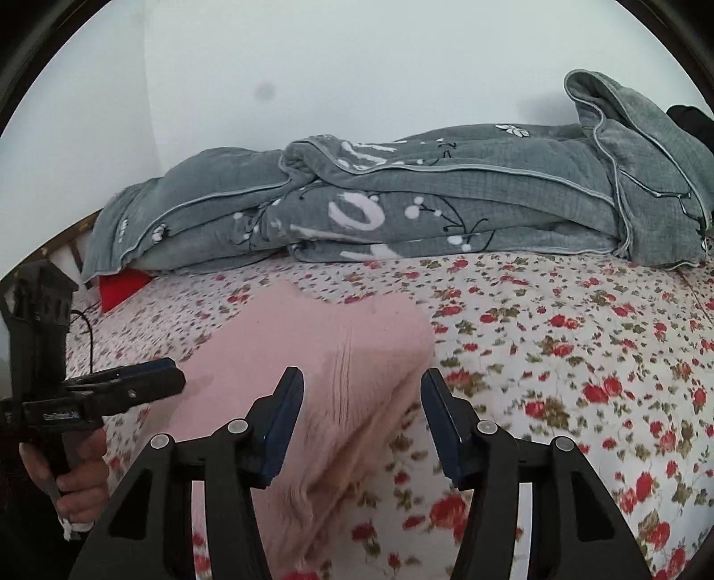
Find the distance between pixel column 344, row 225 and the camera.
442 millimeters.
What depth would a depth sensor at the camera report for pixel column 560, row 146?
326 millimeters.
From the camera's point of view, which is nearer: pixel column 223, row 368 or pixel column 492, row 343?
Pixel column 223, row 368.
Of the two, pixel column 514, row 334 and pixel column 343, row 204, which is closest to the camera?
Pixel column 514, row 334.
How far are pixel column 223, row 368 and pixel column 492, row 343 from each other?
234 millimeters.
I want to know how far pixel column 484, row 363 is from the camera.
213 millimeters.
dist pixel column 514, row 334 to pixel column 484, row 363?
51 millimeters.
